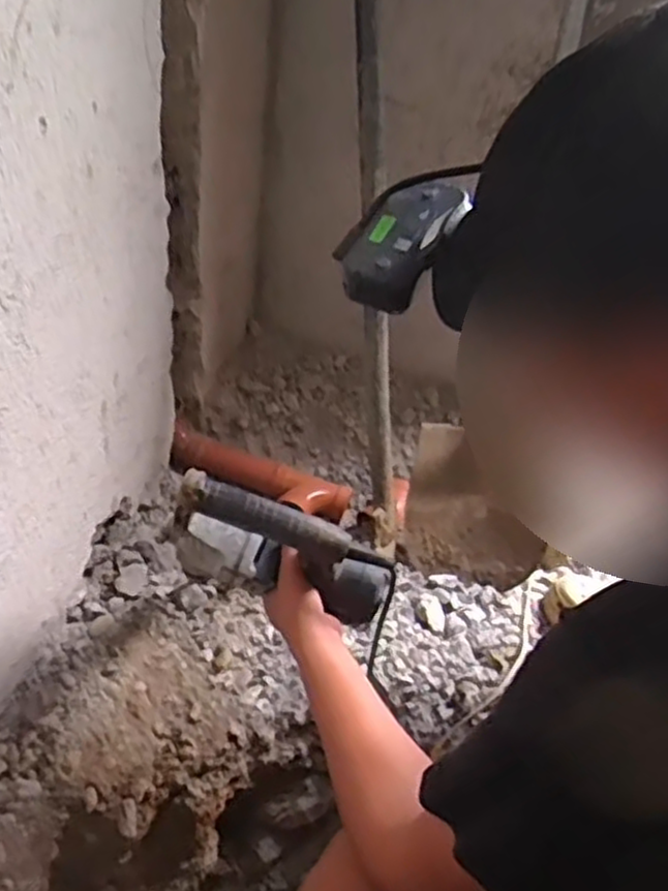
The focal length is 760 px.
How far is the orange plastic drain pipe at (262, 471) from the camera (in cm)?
130.9
